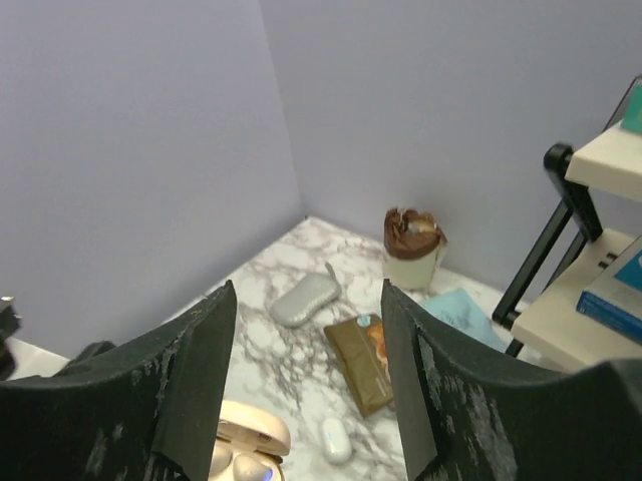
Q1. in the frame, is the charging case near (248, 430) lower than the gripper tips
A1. yes

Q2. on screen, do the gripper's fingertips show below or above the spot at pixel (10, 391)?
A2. above

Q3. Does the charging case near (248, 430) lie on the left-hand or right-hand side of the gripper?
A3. left

